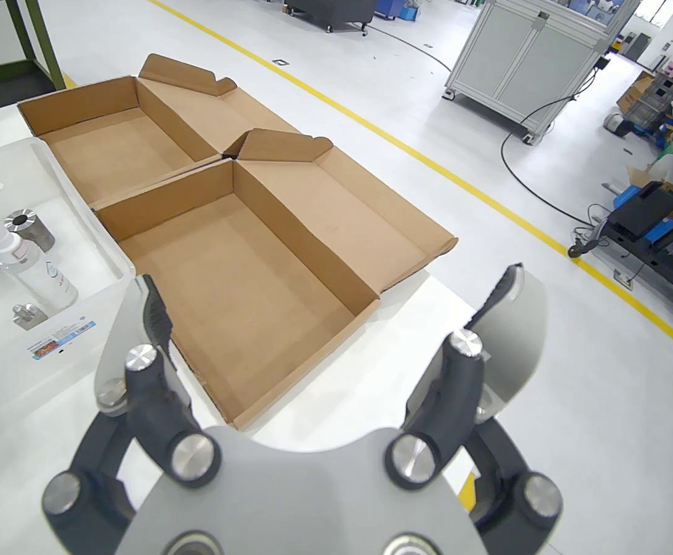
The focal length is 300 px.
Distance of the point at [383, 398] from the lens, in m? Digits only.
0.380
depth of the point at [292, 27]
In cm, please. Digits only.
287.0
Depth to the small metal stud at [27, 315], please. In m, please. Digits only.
0.283
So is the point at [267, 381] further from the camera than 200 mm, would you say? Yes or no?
yes
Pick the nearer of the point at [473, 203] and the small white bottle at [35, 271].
small white bottle at [35, 271]
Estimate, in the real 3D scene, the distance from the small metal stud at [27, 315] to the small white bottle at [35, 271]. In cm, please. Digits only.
5.0
